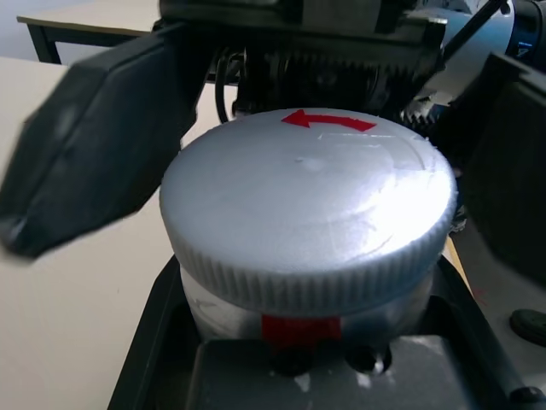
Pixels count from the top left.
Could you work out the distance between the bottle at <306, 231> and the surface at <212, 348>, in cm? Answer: about 3cm
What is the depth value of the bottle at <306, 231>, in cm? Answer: about 6cm
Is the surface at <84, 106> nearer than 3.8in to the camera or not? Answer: yep
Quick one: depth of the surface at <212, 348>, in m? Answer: about 0.06m
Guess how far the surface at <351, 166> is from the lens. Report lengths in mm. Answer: about 72mm
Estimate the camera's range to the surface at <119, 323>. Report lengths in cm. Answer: about 23cm
